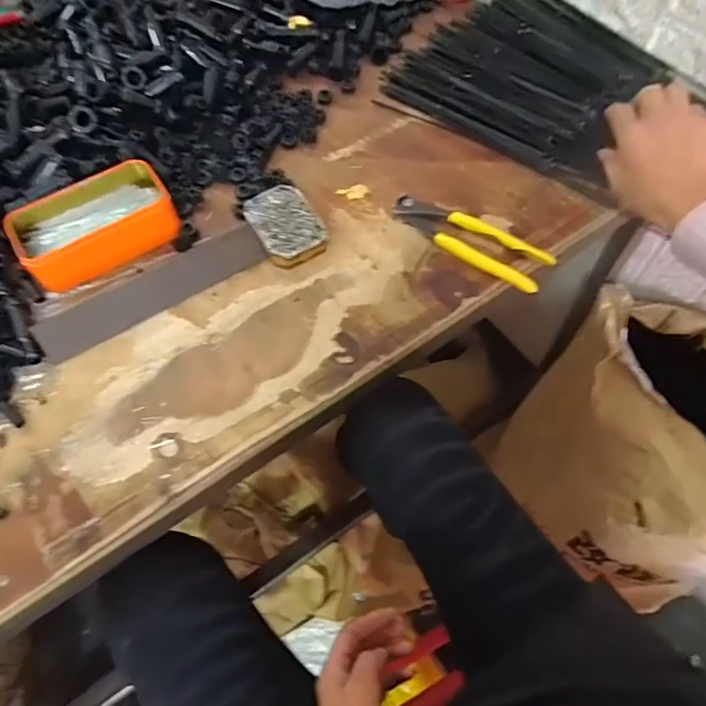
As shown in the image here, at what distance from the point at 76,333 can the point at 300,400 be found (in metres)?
0.215

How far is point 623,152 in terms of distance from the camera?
18.29 inches

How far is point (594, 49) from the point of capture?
58.3 cm

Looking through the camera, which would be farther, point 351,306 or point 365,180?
point 365,180

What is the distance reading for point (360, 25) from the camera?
0.661 meters

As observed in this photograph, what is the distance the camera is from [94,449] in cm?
43.3

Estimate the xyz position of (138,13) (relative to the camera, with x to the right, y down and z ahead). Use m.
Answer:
(-0.258, -0.408, 0.633)

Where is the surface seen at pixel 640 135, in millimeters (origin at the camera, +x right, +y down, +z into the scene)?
(246, -186, 451)

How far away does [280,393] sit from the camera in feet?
1.488

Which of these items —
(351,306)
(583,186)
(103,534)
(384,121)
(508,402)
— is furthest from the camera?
(508,402)

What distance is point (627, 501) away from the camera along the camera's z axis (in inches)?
23.97

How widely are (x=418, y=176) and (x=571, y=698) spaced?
49.8 cm

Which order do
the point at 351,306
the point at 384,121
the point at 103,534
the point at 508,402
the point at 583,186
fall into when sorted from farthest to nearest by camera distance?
the point at 508,402 → the point at 384,121 → the point at 583,186 → the point at 351,306 → the point at 103,534

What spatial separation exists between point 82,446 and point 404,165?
16.60 inches

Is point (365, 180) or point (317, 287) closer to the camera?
point (317, 287)

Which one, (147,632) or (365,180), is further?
(365,180)

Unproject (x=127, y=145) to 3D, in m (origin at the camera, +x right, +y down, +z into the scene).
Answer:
(-0.227, -0.210, 0.531)

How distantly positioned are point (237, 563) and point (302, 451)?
0.286m

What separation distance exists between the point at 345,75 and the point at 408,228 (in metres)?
0.246

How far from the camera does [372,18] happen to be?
660 millimetres

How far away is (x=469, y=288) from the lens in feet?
1.636

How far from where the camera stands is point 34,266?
1.597 ft

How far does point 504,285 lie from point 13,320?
0.452 meters
